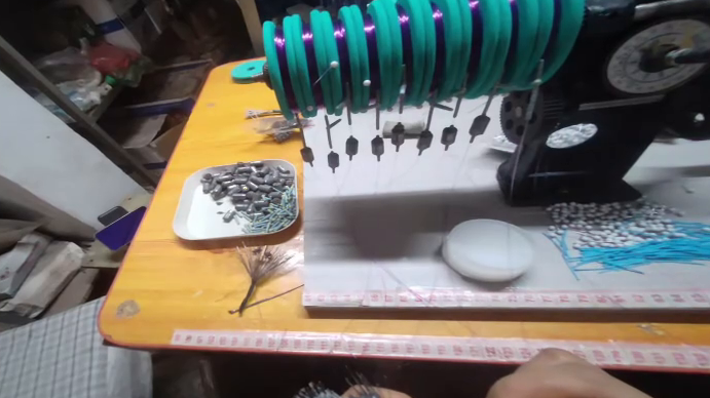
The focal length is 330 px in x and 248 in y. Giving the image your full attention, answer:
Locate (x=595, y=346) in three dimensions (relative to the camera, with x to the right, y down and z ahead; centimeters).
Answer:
(14.9, 12.9, 26.3)

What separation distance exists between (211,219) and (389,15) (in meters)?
0.277

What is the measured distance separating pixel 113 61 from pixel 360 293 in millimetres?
1246

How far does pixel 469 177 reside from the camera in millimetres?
351

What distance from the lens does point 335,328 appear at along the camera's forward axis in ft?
0.837

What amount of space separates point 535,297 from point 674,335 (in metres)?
0.081

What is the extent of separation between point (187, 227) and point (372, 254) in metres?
0.196

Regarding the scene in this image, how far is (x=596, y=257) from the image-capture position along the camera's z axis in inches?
11.53

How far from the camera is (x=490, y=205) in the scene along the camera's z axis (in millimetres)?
326

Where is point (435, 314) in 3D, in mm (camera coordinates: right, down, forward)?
(53, 110, 257)

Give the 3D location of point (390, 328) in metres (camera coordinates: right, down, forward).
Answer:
(0.023, 0.127, 0.255)

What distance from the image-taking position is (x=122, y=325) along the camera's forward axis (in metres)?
0.250

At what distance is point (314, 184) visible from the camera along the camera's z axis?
0.345 m

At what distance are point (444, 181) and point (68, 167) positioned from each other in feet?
3.102

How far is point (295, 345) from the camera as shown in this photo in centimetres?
24.8

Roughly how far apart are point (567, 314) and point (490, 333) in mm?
51

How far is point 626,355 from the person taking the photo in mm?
261

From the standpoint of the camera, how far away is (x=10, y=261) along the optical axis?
0.629 meters
